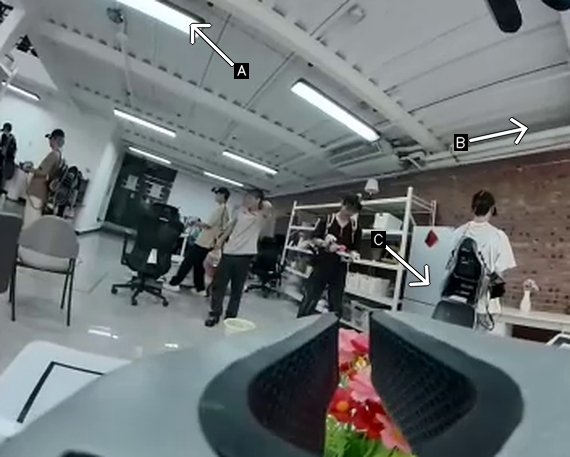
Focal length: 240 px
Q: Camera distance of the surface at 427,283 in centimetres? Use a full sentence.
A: The depth of the surface at 427,283 is 238 centimetres.
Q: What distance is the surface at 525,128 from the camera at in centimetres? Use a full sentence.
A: The camera sees the surface at 525,128 at a depth of 190 centimetres.
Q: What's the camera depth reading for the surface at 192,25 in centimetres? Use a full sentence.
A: The depth of the surface at 192,25 is 170 centimetres.
